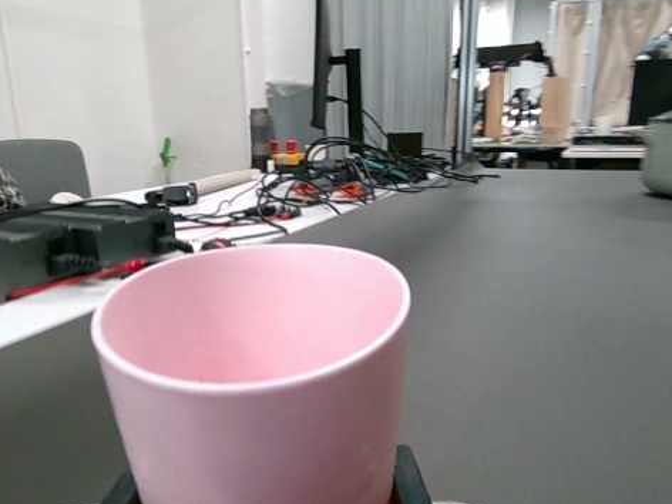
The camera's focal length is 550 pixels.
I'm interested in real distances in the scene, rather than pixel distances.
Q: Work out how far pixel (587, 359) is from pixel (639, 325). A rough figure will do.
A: Estimated: 0.09m.
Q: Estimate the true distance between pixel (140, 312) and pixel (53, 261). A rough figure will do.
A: Straight line: 0.49m.
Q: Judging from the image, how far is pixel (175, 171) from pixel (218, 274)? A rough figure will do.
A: 2.89m or so.
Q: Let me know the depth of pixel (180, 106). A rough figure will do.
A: Roughly 2.79m.
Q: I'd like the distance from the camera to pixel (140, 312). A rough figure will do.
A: About 0.13m from the camera.
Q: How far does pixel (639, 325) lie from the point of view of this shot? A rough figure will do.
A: About 0.42m.
